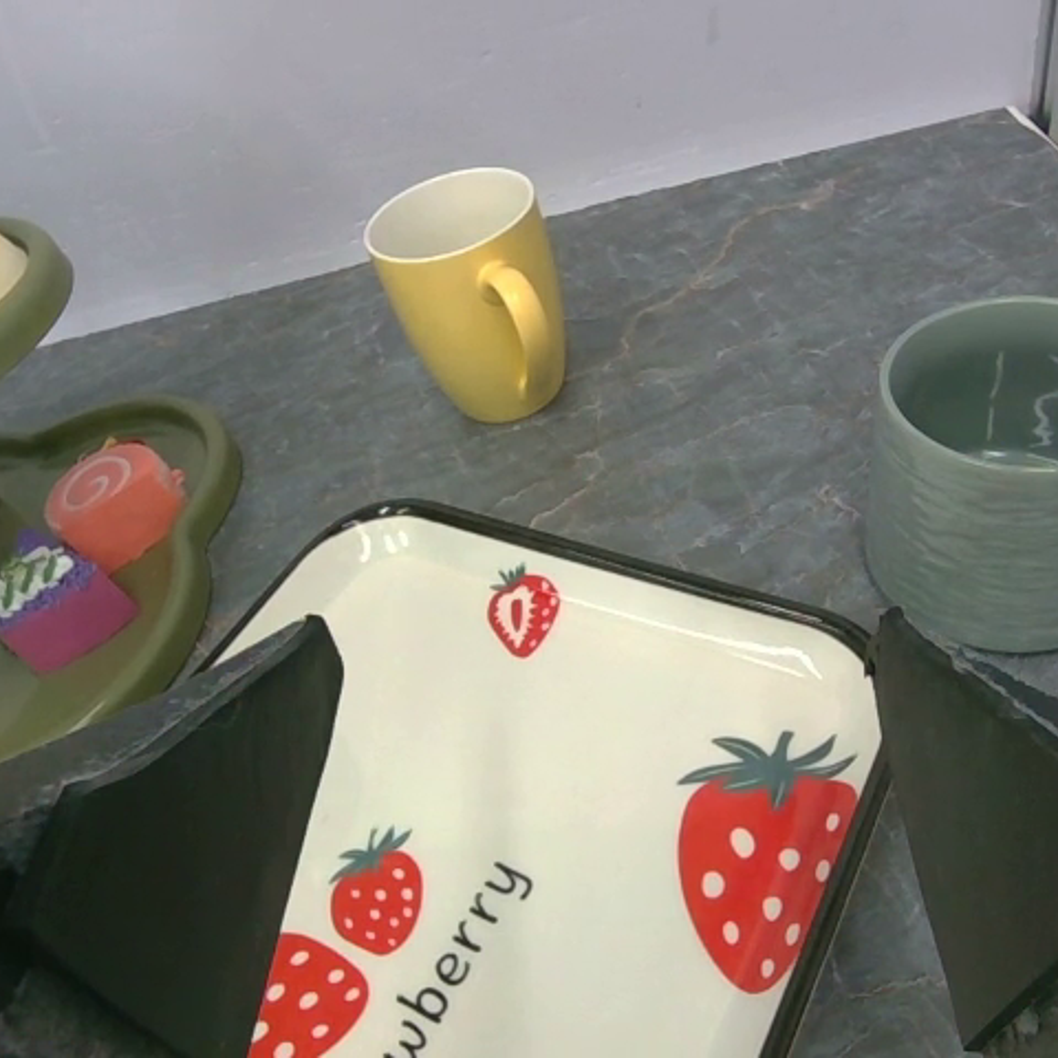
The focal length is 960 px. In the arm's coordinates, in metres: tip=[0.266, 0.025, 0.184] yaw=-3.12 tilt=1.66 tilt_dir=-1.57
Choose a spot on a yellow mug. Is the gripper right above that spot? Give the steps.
Yellow mug: at (477, 358)
Going straight down, the gripper lands at: (731, 1005)
Error right in the picture: about -0.088 m
Error up in the picture: about 0.273 m
Picture right, in the arm's axes = (cos(yaw), sin(yaw)) = (cos(-3.12), sin(-3.12)) = (-1.000, -0.022)
Picture up, in the arm's axes = (-sin(yaw), cos(yaw)) = (0.022, -1.000)
Move = error right * picture right + error up * picture up = -0.088 * (-1.000, -0.022) + 0.273 * (0.022, -1.000) = (0.094, -0.271) m
Goal = tip + move = (0.266, 0.025) + (0.094, -0.271) = (0.360, -0.246) m
Distance to move = sqrt(0.094^2 + (-0.271)^2) = 0.287 m
Lined up (within 0.02 m)? 0.287 >= 0.02, so no
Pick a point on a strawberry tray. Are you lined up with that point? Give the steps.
Strawberry tray: at (600, 787)
Going straight down, the gripper lands at: (731, 1005)
Error right in the picture: about -0.038 m
Error up in the picture: about 0.073 m
Picture right, in the arm's axes = (cos(yaw), sin(yaw)) = (cos(-3.12), sin(-3.12)) = (-1.000, -0.022)
Picture up, in the arm's axes = (-sin(yaw), cos(yaw)) = (0.022, -1.000)
Move = error right * picture right + error up * picture up = -0.038 * (-1.000, -0.022) + 0.073 * (0.022, -1.000) = (0.040, -0.072) m
Goal = tip + move = (0.266, 0.025) + (0.040, -0.072) = (0.306, -0.047) m
Distance to move = sqrt(0.040^2 + (-0.072)^2) = 0.082 m
Lined up (within 0.02 m)? 0.082 >= 0.02, so no
